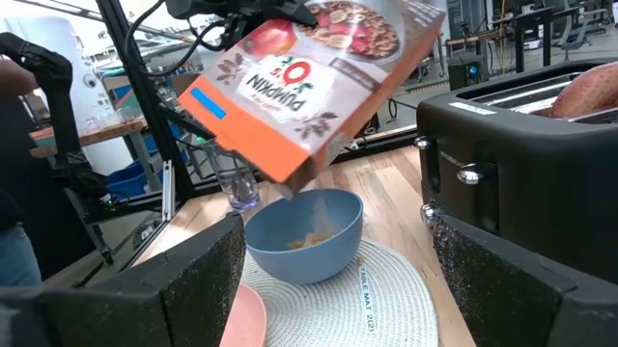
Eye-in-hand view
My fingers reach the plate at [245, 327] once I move 7.7 cm left, 20.2 cm down and 14.7 cm forward.
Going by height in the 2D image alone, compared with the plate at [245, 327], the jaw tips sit higher.
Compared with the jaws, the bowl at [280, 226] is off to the left.
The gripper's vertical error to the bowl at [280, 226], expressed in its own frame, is 16.0 cm down.
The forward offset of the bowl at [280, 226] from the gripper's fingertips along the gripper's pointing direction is 27.9 cm.
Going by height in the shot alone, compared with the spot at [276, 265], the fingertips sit higher.
